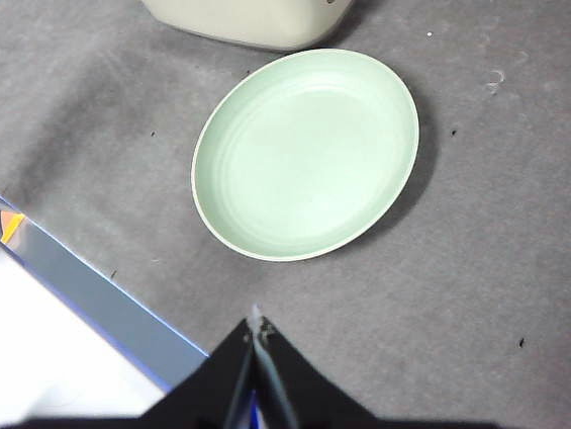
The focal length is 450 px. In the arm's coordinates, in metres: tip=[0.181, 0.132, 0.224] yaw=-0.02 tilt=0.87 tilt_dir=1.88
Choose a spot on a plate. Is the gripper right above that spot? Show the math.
Plate: at (308, 152)
Spot straight below the gripper: (363, 404)
Gap right in the image: about -0.027 m
Gap up in the image: about 0.207 m
Image right, in the arm's axes = (cos(yaw), sin(yaw)) = (cos(-0.02), sin(-0.02)) = (1.000, -0.020)
Image up, in the arm's axes = (-sin(yaw), cos(yaw)) = (0.020, 1.000)
Move = gap right * image right + gap up * image up = -0.027 * (1.000, -0.020) + 0.207 * (0.020, 1.000) = (-0.023, 0.208) m
Target = tip + move = (0.181, 0.132) + (-0.023, 0.208) = (0.158, 0.340) m
Length of the move = sqrt((-0.023)^2 + 0.208^2) = 0.209 m
Lined up (within 0.02 m)? 0.209 >= 0.02, so no
